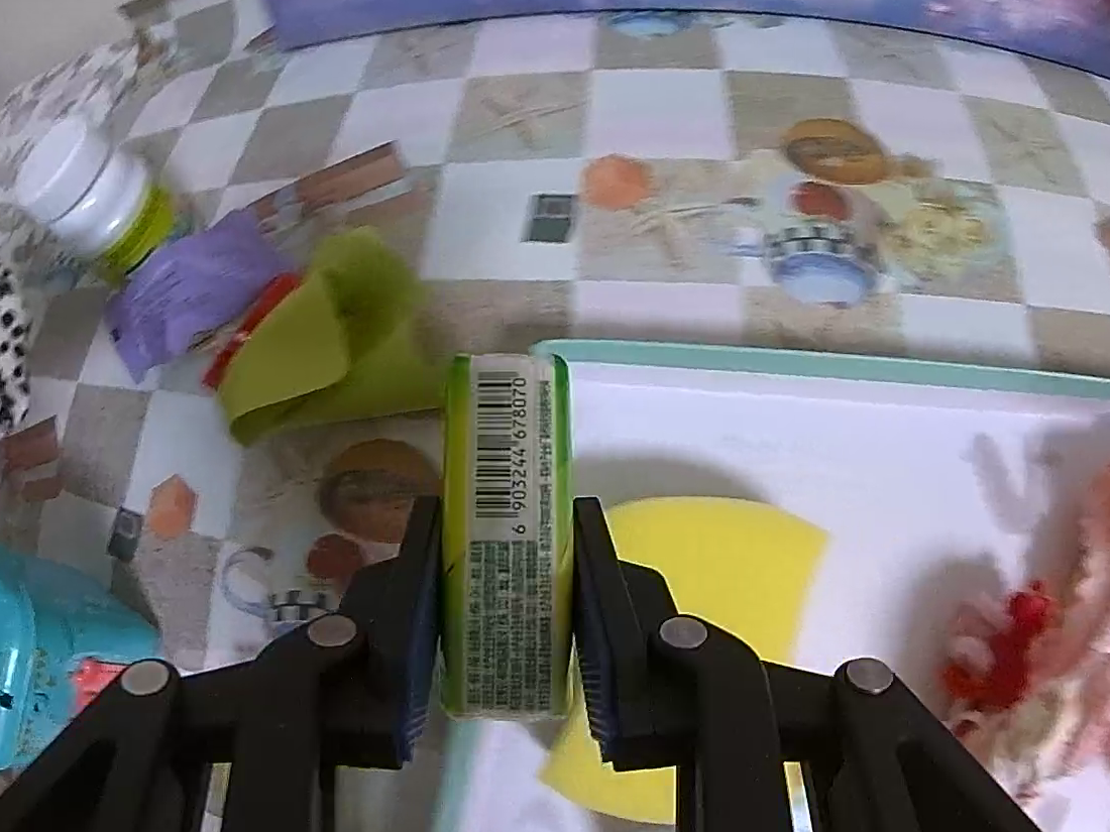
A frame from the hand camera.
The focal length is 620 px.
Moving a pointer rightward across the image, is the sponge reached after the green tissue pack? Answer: yes
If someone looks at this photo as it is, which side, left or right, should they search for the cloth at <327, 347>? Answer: left
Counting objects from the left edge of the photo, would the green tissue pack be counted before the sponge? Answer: yes
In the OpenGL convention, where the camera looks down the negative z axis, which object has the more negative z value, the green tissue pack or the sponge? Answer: the sponge
